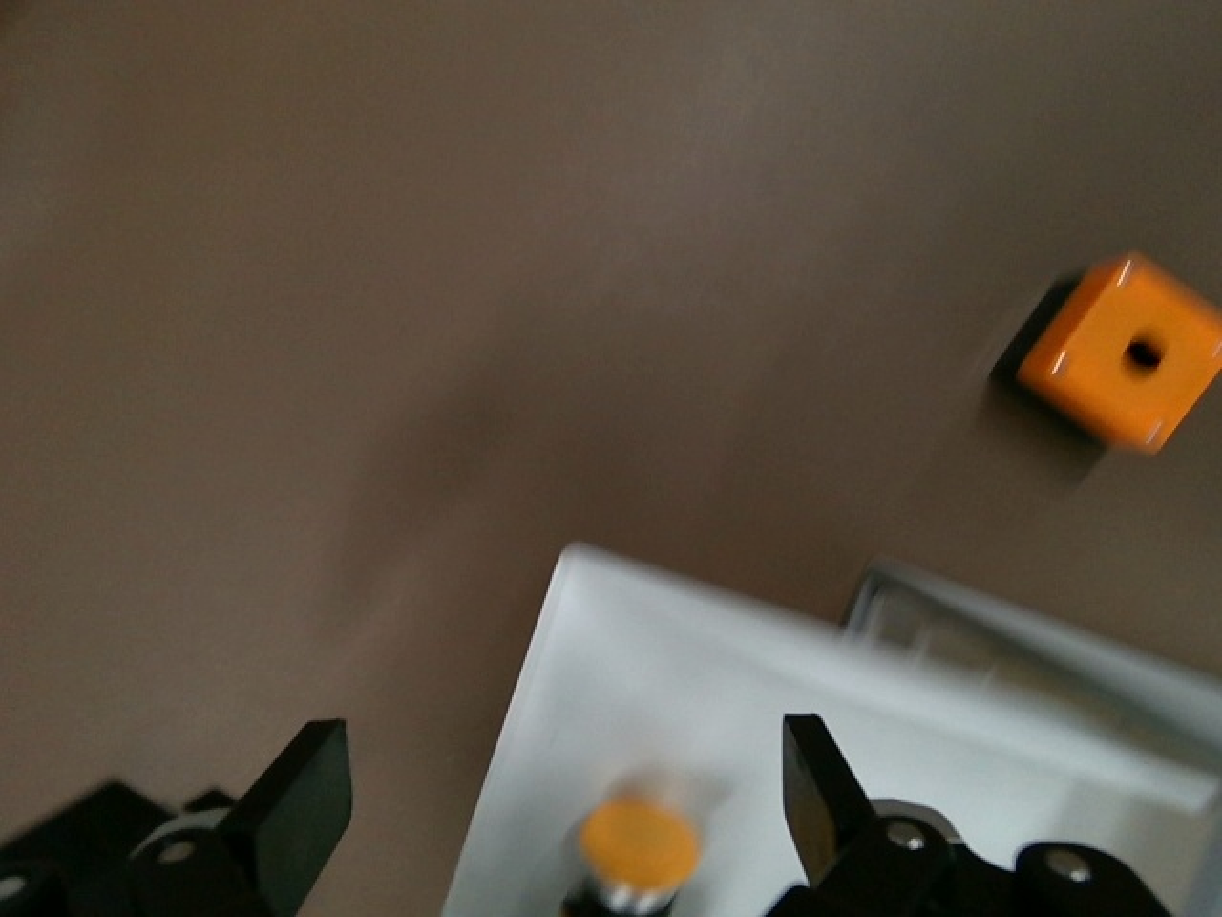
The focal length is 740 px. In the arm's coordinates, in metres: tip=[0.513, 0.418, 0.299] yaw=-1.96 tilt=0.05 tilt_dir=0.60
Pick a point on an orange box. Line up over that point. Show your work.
Orange box: at (1127, 358)
Spot straight below the gripper: (591, 620)
Gap right in the picture: about 0.283 m
Gap up in the picture: about 0.090 m
Picture right, in the arm's axes = (cos(yaw), sin(yaw)) = (cos(-1.96), sin(-1.96)) = (-0.379, -0.925)
Picture up, in the arm's axes = (-sin(yaw), cos(yaw)) = (0.925, -0.379)
Move = gap right * picture right + gap up * picture up = 0.283 * (-0.379, -0.925) + 0.090 * (0.925, -0.379) = (-0.024, -0.296) m
Target = tip + move = (0.513, 0.418) + (-0.024, -0.296) = (0.489, 0.122) m
Length of the move = sqrt((-0.024)^2 + (-0.296)^2) = 0.297 m
Lined up to begin with (within 0.02 m)? 0.297 >= 0.02, so no
